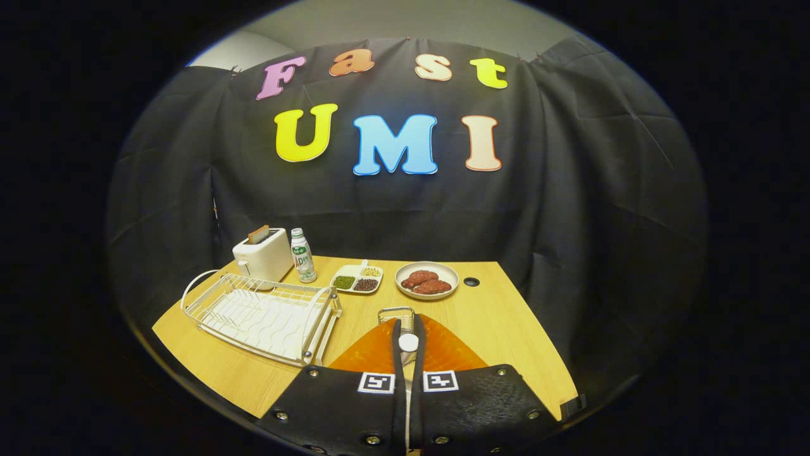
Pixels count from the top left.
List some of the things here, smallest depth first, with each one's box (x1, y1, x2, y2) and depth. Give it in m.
white toaster: [232, 228, 293, 289]; 0.542 m
bread slice: [248, 225, 270, 244]; 0.547 m
white bottle: [290, 228, 317, 283]; 0.576 m
green beans: [333, 276, 354, 289]; 0.608 m
white divided plate: [394, 262, 459, 300]; 0.683 m
colorful letter: [274, 103, 338, 162]; 0.726 m
colorful letter: [353, 115, 438, 175]; 0.763 m
colorful letter: [461, 115, 502, 171]; 0.800 m

